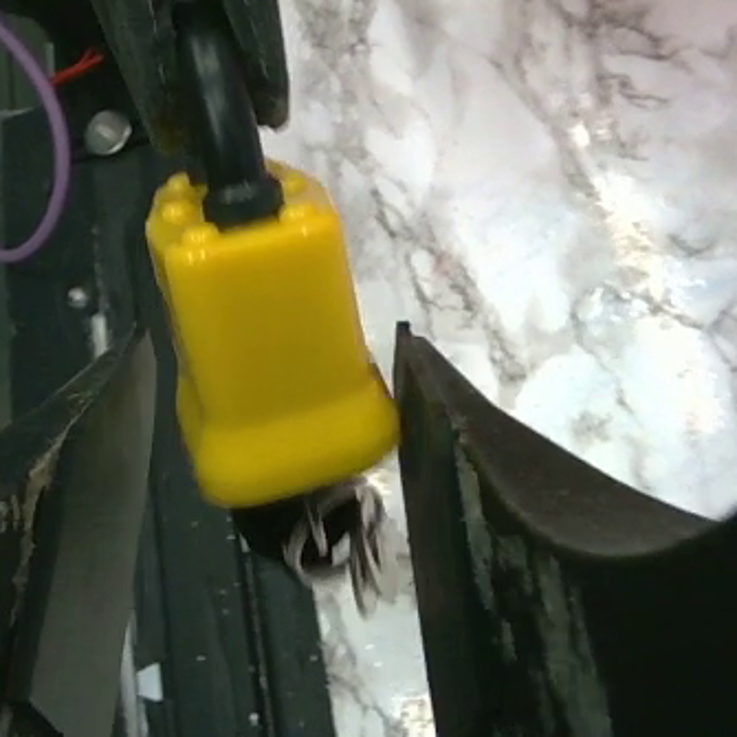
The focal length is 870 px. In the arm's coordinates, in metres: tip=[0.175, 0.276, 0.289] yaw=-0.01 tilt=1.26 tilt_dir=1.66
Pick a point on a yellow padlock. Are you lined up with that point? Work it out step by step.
Yellow padlock: pixel (287, 414)
Where the gripper would land if lowered straight down: (274, 358)
Error right in the picture ~ 0.014 m
Error up in the picture ~ -0.017 m
Picture right, in the arm's axes = (cos(yaw), sin(yaw)) = (cos(-0.01), sin(-0.01)) = (1.000, -0.010)
Picture up, in the arm's axes = (-sin(yaw), cos(yaw)) = (0.010, 1.000)
Move = error right * picture right + error up * picture up = 0.014 * (1.000, -0.010) + (-0.017) * (0.010, 1.000) = (0.014, -0.017) m
Goal = tip + move = (0.175, 0.276) + (0.014, -0.017) = (0.189, 0.259) m
Distance to move = sqrt(0.014**2 + (-0.017)**2) = 0.022 m
Lined up (within 0.02 m)? 0.022 >= 0.02, so no
